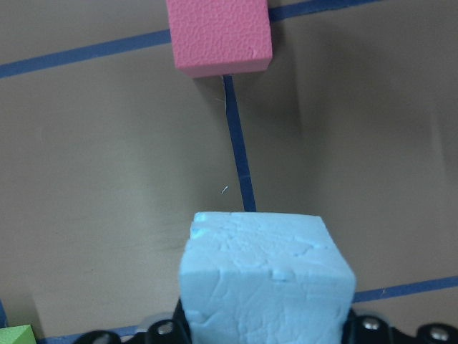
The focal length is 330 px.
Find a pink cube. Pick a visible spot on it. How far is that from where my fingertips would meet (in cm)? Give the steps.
Where the fingertips would meet: pixel (256, 292), depth ≈ 16.0 cm
Pink cube: pixel (218, 35), depth ≈ 19.4 cm
Forward = object depth − fingertip depth = 19.4 − 16.0 = 3.4 cm
Right of the fingertips ≈ -2.0 cm
Down from the fingertips ≈ -13.8 cm
Total distance = √(forward² + right² + down²) = √(3.4² + (-2.0)² + (-13.8)²) = 14.4 cm
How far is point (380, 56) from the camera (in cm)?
25.2
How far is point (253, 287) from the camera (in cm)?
11.2
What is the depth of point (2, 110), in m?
0.267
